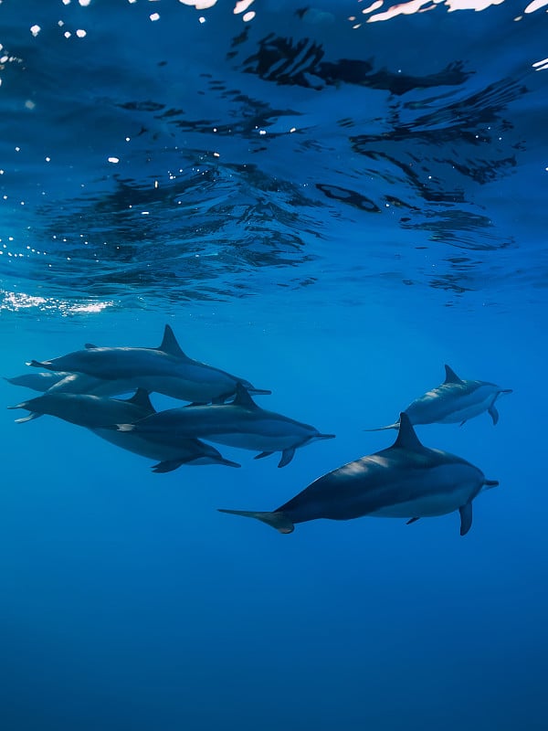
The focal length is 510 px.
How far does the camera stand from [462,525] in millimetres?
5543

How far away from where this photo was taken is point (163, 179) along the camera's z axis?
10961 mm

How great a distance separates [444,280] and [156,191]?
47.5ft

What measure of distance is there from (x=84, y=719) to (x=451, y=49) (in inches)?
638

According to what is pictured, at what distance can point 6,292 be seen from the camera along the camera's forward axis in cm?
2430

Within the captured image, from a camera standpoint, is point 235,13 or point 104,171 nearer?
point 235,13

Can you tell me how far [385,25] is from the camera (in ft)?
20.5

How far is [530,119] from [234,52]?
17.1 ft

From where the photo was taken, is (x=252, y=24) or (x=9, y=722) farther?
(x=9, y=722)

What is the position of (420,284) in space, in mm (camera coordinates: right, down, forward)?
(6636, -3659, 23234)

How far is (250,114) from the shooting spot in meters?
8.40

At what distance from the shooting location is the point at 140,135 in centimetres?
905

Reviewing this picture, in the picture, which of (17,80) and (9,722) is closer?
(17,80)

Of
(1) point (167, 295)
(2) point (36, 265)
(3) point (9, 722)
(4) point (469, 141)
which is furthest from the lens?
(1) point (167, 295)

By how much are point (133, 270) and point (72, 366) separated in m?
14.2

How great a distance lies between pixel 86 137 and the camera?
9.08m

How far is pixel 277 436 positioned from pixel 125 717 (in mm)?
11498

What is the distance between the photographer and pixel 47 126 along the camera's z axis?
8641 mm

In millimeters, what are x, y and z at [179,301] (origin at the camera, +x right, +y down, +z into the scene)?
(-5125, -3441, 27828)

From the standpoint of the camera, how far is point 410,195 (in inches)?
478

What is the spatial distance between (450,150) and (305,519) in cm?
848

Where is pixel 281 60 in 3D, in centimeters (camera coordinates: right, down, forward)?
(10, -410, 691)

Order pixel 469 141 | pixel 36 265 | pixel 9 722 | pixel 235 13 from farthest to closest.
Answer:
pixel 36 265 → pixel 9 722 → pixel 469 141 → pixel 235 13
